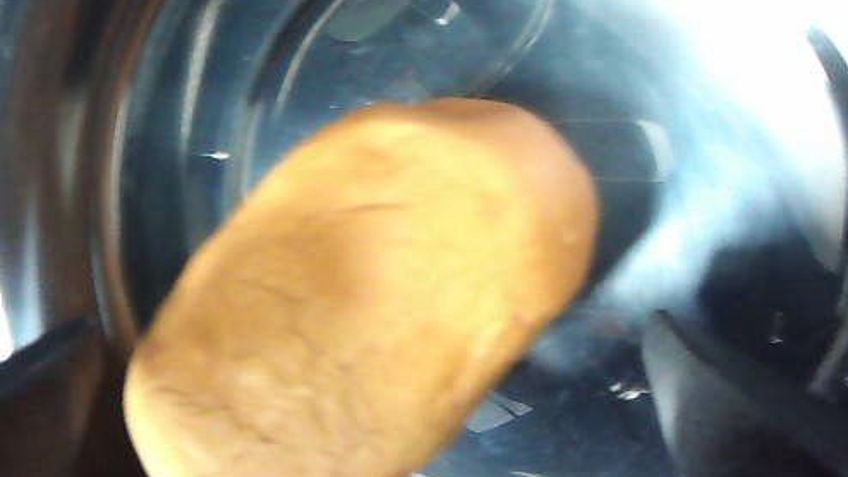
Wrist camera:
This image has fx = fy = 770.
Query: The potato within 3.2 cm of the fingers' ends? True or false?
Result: true
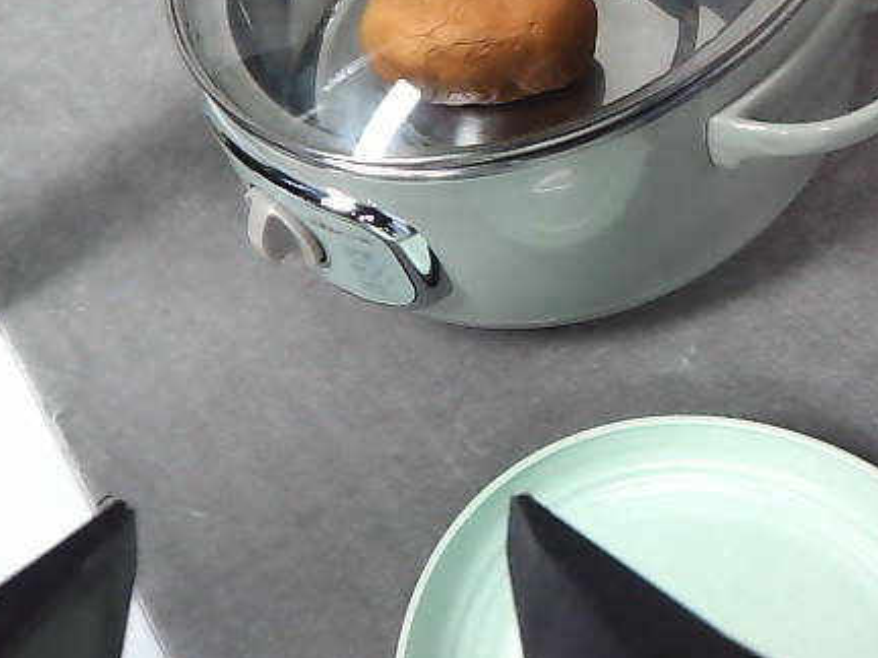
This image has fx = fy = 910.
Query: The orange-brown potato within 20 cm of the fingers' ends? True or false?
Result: false
